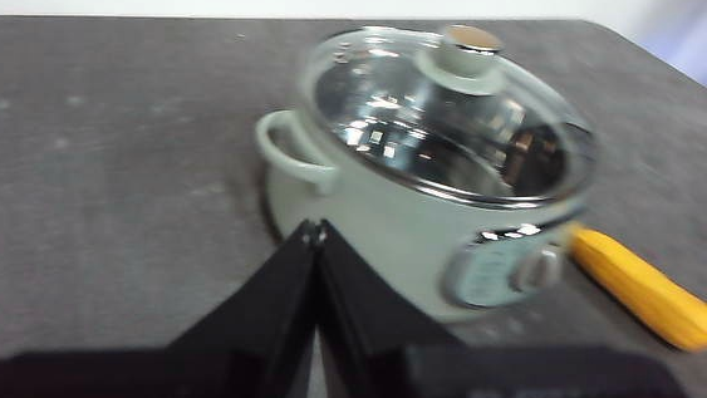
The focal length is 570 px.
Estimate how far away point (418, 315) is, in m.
0.088
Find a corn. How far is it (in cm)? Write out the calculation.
Position in the image: (641, 286)
Edges: (627, 309), (655, 268)
Apparent size = sqrt((655 - 627)^2 + (309 - 268)^2) = 50 px
Actual size: about 4.3 cm
Depth = focal length * actual size / apparent size = 570 * 4.3 / 50 = 49.0 cm
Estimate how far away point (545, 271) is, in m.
0.382
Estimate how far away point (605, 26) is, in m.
1.205
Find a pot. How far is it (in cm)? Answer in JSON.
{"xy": [432, 187], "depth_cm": 35.3}
